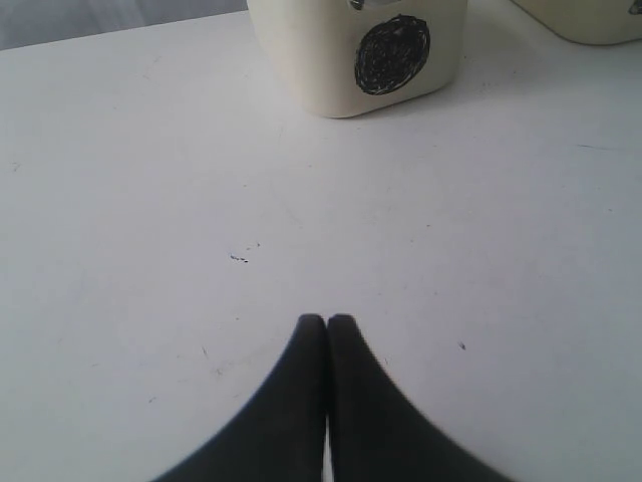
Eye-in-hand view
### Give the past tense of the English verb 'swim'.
Swam

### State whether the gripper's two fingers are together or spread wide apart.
The two fingers are together.

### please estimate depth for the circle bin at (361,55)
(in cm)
37.3

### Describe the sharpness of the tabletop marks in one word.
Clear

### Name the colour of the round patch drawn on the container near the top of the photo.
The round patch is black.

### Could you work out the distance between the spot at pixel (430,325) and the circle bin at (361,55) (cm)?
21.4

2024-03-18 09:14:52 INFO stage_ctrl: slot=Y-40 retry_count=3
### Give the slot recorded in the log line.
The slot recorded is Y-40.

